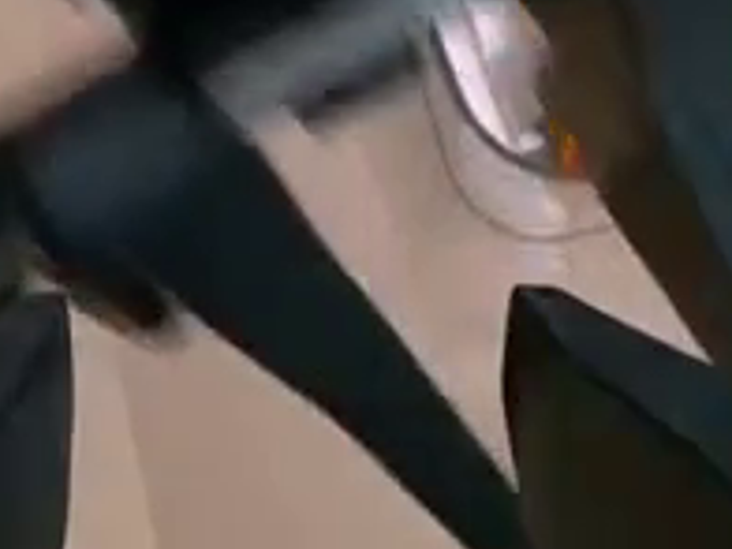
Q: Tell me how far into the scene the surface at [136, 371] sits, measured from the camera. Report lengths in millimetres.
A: It's about 374mm away.
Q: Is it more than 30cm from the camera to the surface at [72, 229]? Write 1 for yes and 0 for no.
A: 0
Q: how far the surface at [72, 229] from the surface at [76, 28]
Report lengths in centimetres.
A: Approximately 27.9cm.
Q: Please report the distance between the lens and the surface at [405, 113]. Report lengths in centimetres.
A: About 39.1cm.
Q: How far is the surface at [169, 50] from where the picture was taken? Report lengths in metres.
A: Approximately 0.146m.
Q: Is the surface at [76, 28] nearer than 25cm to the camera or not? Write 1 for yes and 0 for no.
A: 0
